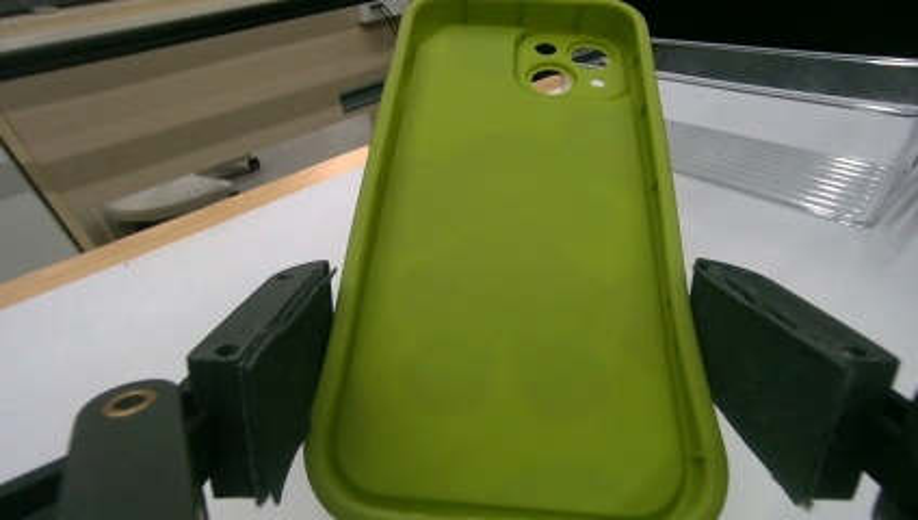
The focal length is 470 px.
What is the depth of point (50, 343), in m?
0.289
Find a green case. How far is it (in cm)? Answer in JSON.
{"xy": [514, 406], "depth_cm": 8.7}
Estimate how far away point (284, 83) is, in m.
1.359
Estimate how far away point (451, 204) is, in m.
0.109
